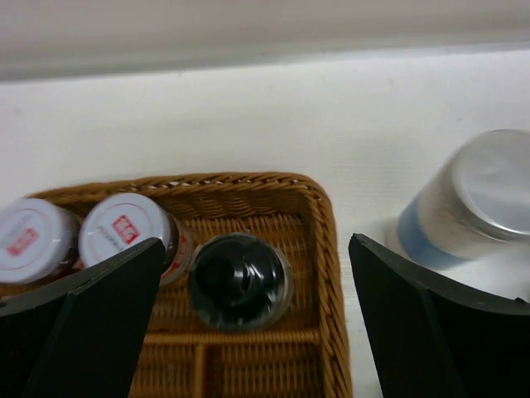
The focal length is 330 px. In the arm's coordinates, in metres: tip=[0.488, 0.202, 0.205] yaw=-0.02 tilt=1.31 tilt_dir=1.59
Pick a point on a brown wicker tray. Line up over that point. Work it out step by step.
Brown wicker tray: pixel (299, 358)
Spot straight below the gripper: (266, 263)
Gap right in the image ≈ 0.010 m
Gap up in the image ≈ -0.050 m
Image right, in the arm's axes = (cos(yaw), sin(yaw)) = (cos(-0.02), sin(-0.02)) = (1.000, -0.020)
Image up, in the arm's axes = (-sin(yaw), cos(yaw)) = (0.020, 1.000)
Move = gap right * image right + gap up * image up = 0.010 * (1.000, -0.020) + (-0.050) * (0.020, 1.000) = (0.009, -0.050) m
Goal = tip + move = (0.488, 0.202) + (0.009, -0.050) = (0.497, 0.152) m
Length of the move = sqrt(0.009^2 + (-0.050)^2) = 0.051 m
Lined up before moving (within 0.02 m)? 0.051 >= 0.02, so no
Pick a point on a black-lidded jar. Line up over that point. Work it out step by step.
Black-lidded jar: pixel (240, 282)
Spot straight below the gripper: (266, 263)
Gap right in the image ≈ -0.013 m
Gap up in the image ≈ -0.011 m
Image right, in the arm's axes = (cos(yaw), sin(yaw)) = (cos(-0.02), sin(-0.02)) = (1.000, -0.020)
Image up, in the arm's axes = (-sin(yaw), cos(yaw)) = (0.020, 1.000)
Move = gap right * image right + gap up * image up = -0.013 * (1.000, -0.020) + (-0.011) * (0.020, 1.000) = (-0.013, -0.011) m
Goal = tip + move = (0.488, 0.202) + (-0.013, -0.011) = (0.475, 0.191) m
Length of the move = sqrt((-0.013)^2 + (-0.011)^2) = 0.017 m
Lined up before moving (within 0.02 m)? 0.017 < 0.02, so yes
